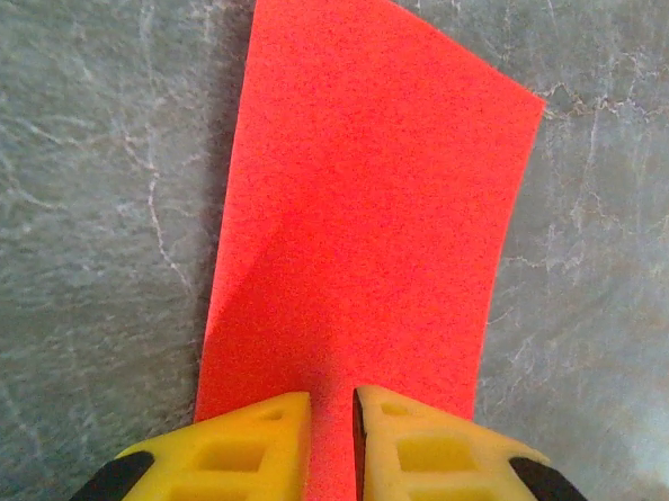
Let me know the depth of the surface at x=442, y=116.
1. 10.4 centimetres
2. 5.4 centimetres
1
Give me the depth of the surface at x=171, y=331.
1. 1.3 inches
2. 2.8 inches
2
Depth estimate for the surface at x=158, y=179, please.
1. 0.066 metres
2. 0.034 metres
1
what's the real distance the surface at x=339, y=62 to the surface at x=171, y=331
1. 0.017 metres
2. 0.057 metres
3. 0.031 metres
2
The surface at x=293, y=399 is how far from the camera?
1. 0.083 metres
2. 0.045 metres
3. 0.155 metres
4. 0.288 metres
1
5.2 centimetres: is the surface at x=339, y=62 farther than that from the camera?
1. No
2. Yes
2
